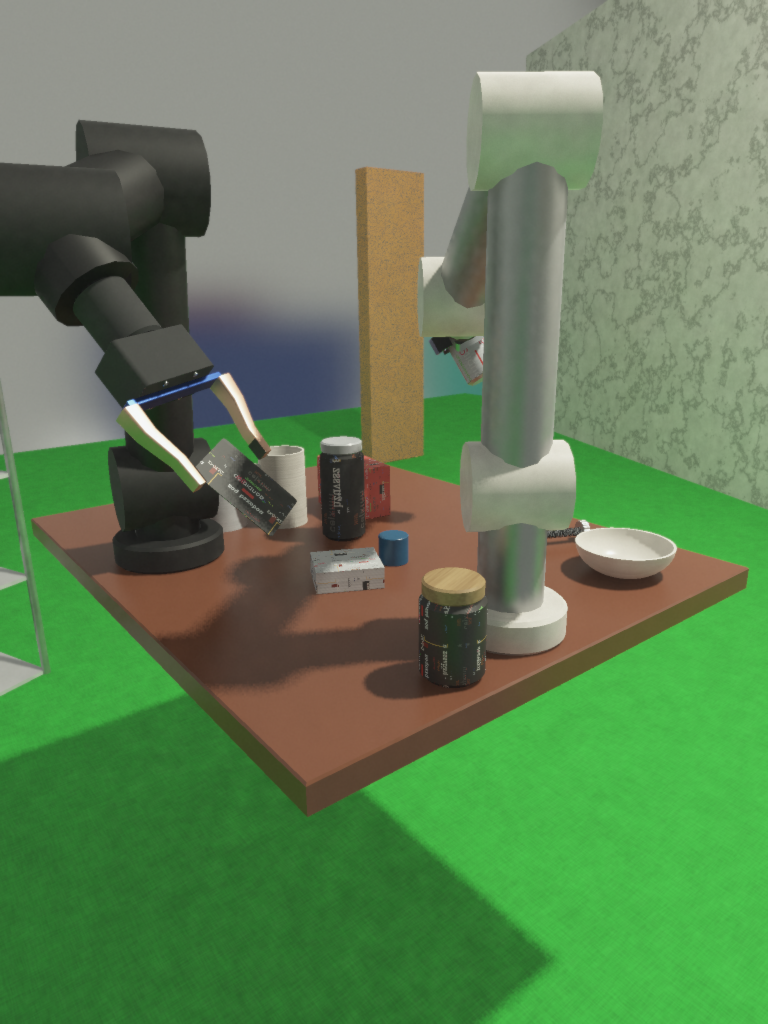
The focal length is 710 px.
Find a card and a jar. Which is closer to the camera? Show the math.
Card: pixel (246, 486), depth ~ 61.5 cm
Jar: pixel (342, 488), depth ~ 96.8 cm
Depths: 61.5 < 96.8
Answer: card
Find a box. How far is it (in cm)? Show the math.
Pixel: (346, 570)
Endpoints: (311, 573), (383, 566)
Apparent size = sqrt((383 - 311)**2 + (573 - 566)**2) = 72 px
True size ~ 8.5 cm
Distance from the camera = focal length * true size / apparent size = 710 * 8.5 / 72 = 83.8 cm
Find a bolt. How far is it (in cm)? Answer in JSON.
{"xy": [570, 531], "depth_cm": 97.2}
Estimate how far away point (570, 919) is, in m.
1.138
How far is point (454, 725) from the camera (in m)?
0.595
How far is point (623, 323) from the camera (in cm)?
411.5
